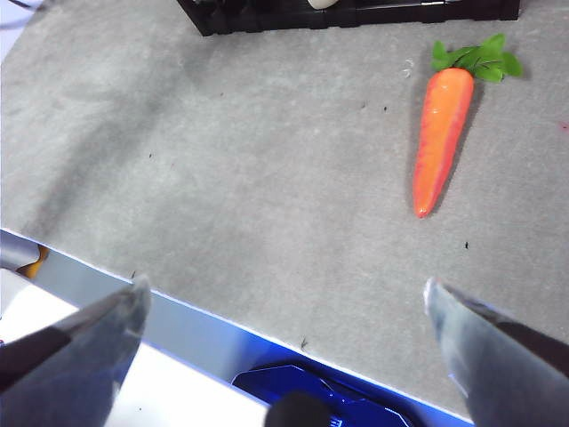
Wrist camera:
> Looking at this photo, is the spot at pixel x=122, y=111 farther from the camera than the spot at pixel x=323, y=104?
Yes
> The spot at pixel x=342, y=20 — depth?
The depth is 47.5 centimetres.
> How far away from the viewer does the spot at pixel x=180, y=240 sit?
Roughly 45.2 centimetres from the viewpoint.
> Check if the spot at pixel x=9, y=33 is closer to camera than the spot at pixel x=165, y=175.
No
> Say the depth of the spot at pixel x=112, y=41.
Roughly 66.3 centimetres from the viewpoint.
